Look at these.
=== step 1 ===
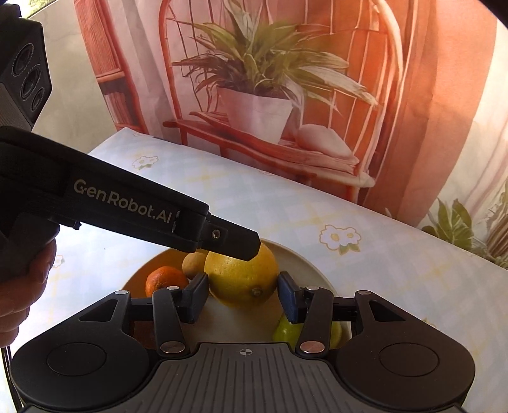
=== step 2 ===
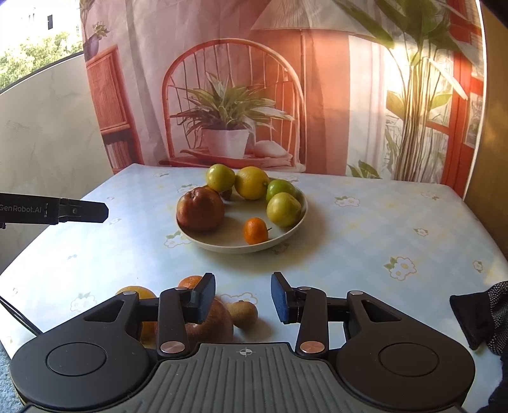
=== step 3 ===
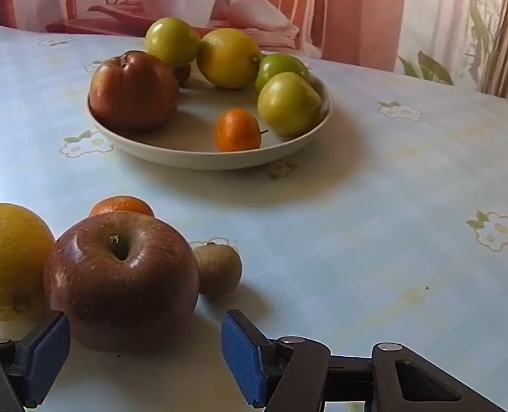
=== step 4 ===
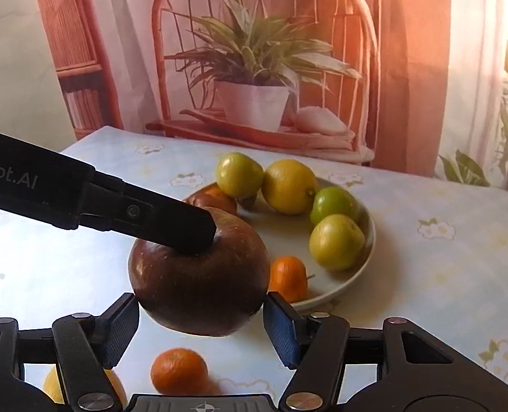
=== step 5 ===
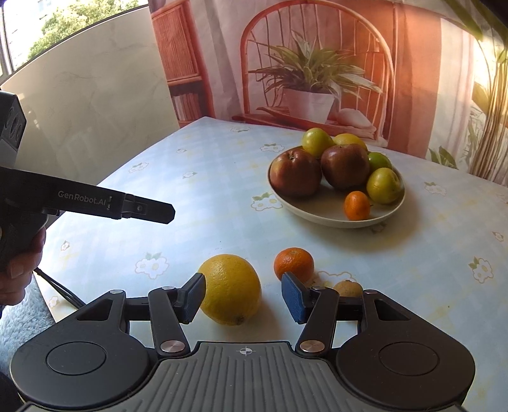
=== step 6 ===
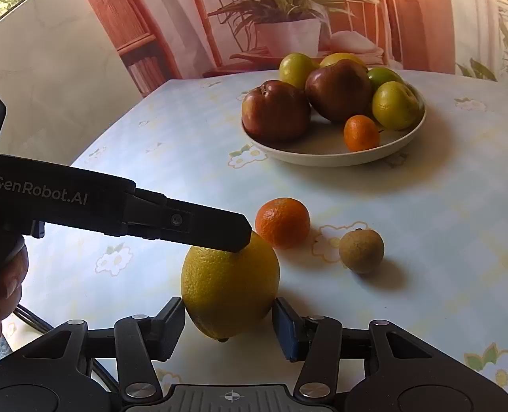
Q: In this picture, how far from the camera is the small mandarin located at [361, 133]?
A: About 0.226 meters.
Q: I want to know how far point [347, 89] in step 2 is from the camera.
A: About 0.449 meters.
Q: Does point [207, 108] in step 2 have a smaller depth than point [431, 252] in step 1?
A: No.
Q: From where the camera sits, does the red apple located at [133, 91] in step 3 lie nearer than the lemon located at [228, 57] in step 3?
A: Yes.
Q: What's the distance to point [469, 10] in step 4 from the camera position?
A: About 0.372 meters.
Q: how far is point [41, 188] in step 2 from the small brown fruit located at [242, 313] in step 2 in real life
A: About 1.129 meters.
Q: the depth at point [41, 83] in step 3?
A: About 0.414 meters.
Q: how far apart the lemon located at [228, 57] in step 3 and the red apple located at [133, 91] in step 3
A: About 0.102 meters.
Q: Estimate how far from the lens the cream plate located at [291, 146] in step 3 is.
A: About 0.295 meters.
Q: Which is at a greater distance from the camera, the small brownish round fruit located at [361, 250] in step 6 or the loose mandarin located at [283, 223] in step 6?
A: The loose mandarin.
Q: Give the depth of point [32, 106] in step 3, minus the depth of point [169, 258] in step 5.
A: 0.102 meters.
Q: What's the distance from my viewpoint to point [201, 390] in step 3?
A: About 0.183 meters.
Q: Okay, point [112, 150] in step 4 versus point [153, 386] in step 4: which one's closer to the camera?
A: Point [153, 386] in step 4.
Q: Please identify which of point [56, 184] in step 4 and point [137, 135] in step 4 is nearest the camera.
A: Point [56, 184] in step 4.
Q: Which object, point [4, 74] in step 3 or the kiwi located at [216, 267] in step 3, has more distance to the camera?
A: Point [4, 74] in step 3.
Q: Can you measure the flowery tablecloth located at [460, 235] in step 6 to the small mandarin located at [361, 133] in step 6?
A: About 0.111 meters.
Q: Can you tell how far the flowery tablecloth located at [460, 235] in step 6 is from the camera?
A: About 0.170 meters.
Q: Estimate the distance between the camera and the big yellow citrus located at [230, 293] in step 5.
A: About 0.168 meters.
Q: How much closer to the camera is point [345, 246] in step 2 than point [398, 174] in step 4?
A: 0.147 meters.
